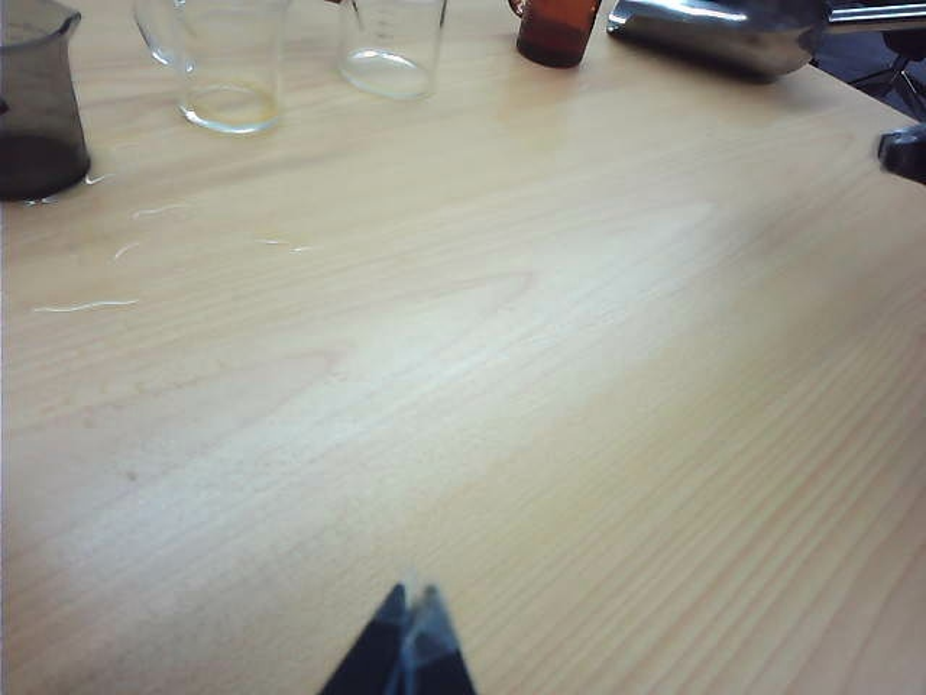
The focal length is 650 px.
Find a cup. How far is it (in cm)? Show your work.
Position in the image: (391, 36)
Edges: (339, 49), (439, 49)
Apparent size = 439 - 339 = 100 px
Real size ~ 6.2 cm
Distance = focal length * real size / apparent size = 650 * 6.2 / 100 = 40.3 cm
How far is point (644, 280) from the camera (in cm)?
31.2
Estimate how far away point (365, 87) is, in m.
0.385
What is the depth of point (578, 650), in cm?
18.3
